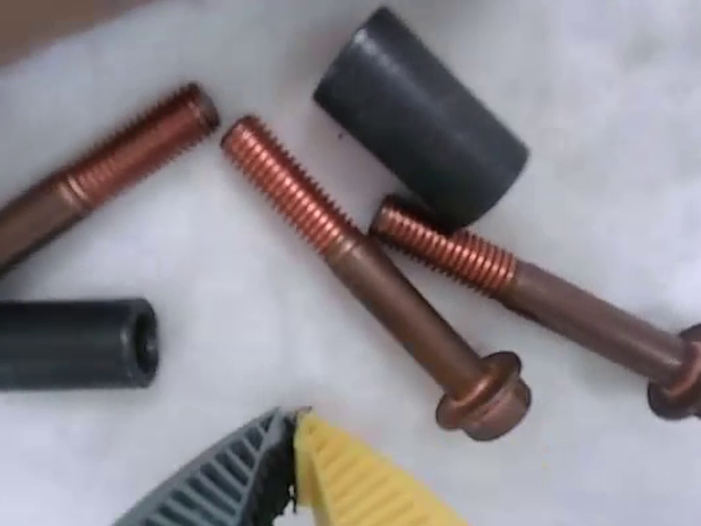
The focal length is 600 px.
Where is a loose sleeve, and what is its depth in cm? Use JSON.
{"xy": [422, 112], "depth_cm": 10.4}
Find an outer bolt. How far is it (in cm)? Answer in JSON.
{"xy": [569, 307], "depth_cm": 11.8}
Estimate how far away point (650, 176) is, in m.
0.121
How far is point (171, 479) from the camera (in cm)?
10.4
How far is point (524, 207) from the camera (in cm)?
12.3
